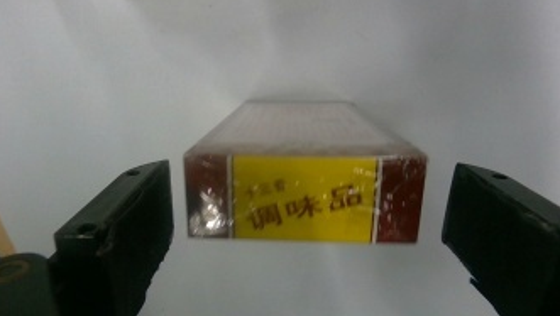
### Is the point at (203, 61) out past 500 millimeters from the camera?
No.

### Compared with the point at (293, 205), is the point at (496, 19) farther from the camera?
Yes.

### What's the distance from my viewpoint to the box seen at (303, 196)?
89 millimeters, roughly.

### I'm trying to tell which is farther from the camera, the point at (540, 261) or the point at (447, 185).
The point at (447, 185) is the farther one.

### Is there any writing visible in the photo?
Yes, there is writing visible.

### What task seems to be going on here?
Picking up or placing a packaged item

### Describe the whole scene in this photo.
A box with a yellow panel and dark reddish-brown ends sits on a plain, pale surface. Chinese characters are printed on the yellow panel, and the packaging looks shiny. Black gripper fingers are visible on the left and right sides of the view.

